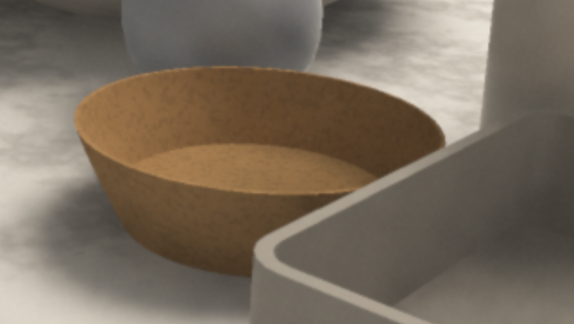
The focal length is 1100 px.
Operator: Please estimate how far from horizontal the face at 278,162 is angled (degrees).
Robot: 0°
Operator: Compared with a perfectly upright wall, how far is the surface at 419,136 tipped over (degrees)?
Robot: 22°
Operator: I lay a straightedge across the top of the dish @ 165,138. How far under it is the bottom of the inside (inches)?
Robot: 0.7 inches
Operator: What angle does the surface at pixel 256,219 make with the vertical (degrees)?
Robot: 23°
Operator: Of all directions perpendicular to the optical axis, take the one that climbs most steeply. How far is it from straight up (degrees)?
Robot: 21°
